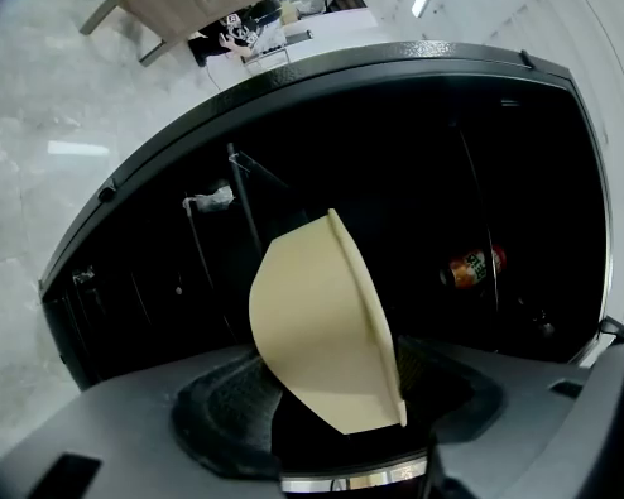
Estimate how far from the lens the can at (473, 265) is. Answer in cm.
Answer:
Relative to the camera, the can at (473, 265) sits at a depth of 24 cm.
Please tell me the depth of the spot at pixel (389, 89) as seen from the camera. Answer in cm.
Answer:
The distance between the lens and the spot at pixel (389, 89) is 9 cm.
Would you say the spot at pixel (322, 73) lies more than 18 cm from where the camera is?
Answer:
No.
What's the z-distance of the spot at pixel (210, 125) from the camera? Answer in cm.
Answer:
In camera coordinates, the spot at pixel (210, 125) has a depth of 10 cm.
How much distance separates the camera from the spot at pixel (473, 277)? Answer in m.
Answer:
The spot at pixel (473, 277) has a depth from the camera of 0.24 m.
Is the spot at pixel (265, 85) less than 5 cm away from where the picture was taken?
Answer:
No.
